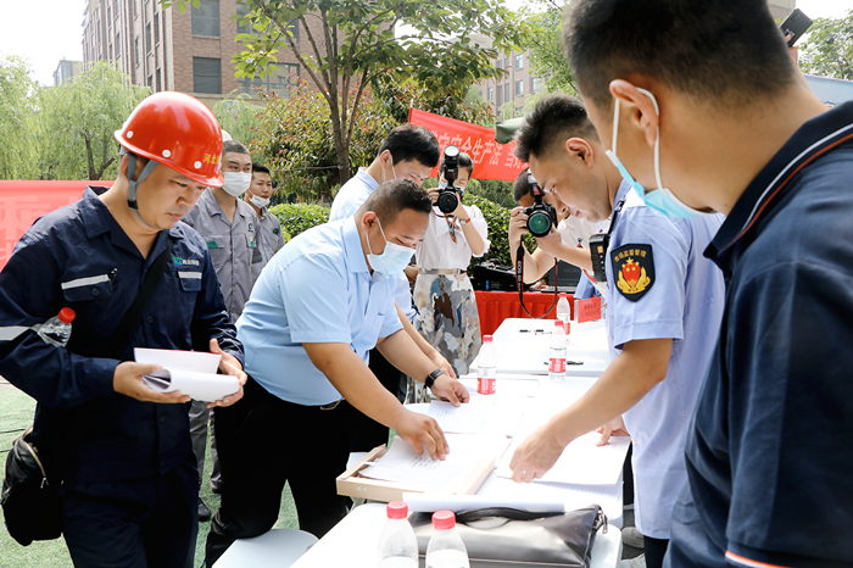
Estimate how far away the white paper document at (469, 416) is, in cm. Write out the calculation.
Edges: (426, 412), (520, 419)
Physical size ≈ 35.0 cm
Size in the image = √((520 − 426)² + (419 − 412)²) = 94 px
Focal length ≈ 560 px
Distance = focal length × physical size ÷ size in the image = 560 × 35.0 ÷ 94 = 208.5 cm
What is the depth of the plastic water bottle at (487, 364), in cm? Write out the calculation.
Edges: (486, 334), (486, 394)
Physical size ≈ 25.6 cm
Size in the image = 394 − 334 = 60 px
Distance = focal length × physical size ÷ size in the image = 560 × 25.6 ÷ 60 = 238.9 cm
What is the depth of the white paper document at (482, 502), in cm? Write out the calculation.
Edges: (404, 501), (564, 505)
Physical size ≈ 37.5 cm
Size in the image = √((564 − 404)² + (505 − 501)²) = 160 px
Distance = focal length × physical size ÷ size in the image = 560 × 37.5 ÷ 160 = 131.2 cm
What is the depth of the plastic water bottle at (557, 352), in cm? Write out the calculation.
Edges: (559, 319), (556, 378)
Physical size ≈ 27.8 cm
Size in the image = √((559 − 556)² + (378 − 319)²) = 59 px
Distance = focal length × physical size ÷ size in the image = 560 × 27.8 ÷ 59 = 263.9 cm
